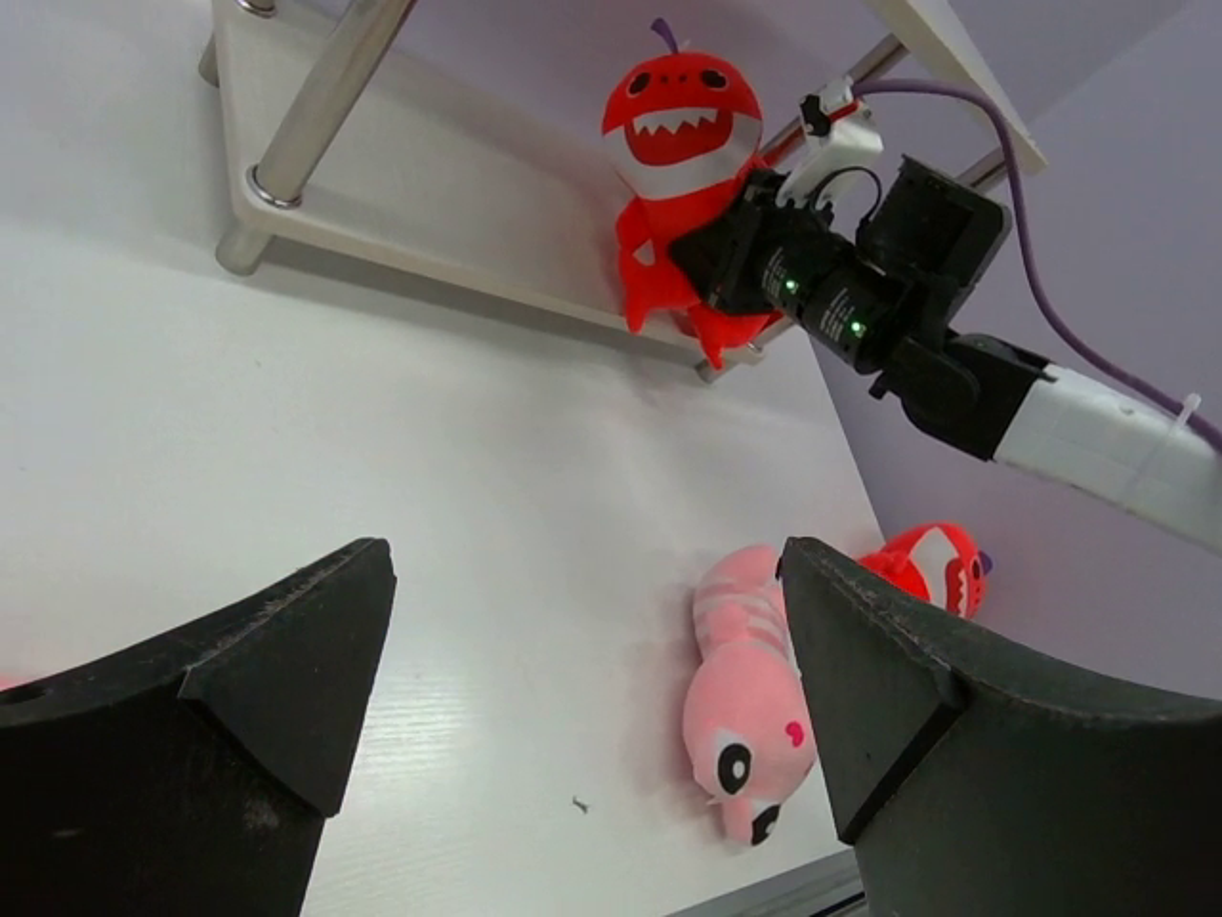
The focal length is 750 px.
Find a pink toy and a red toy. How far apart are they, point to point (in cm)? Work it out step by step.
Pink toy: at (749, 736), depth: about 46.1 cm
Red toy: at (680, 119), depth: about 51.8 cm
Gap in the image plane: about 41.1 cm
Depth gap = 51.8 - 46.1 = 5.7 cm
Distance = sqrt(gap in the image plane^2 + depth gap^2) = sqrt(41.1^2 + 5.7^2) = 41.5 cm
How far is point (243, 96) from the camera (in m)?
0.42
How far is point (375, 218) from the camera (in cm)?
45.5
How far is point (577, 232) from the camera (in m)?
0.60
